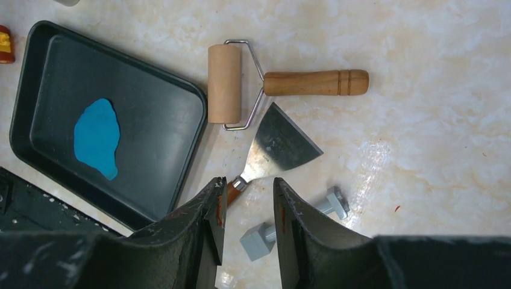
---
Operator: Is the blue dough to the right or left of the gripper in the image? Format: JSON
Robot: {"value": "left"}
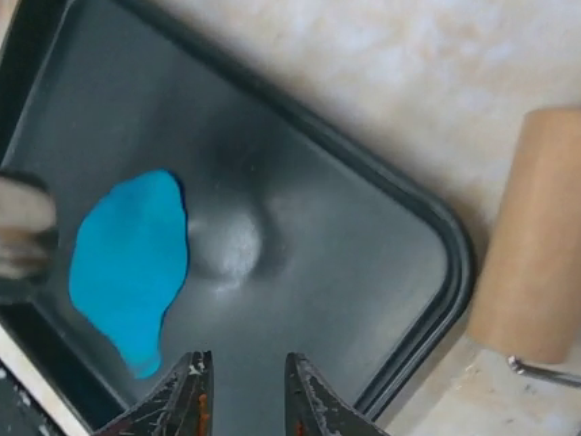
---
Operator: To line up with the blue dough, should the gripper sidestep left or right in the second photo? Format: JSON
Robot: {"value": "left"}
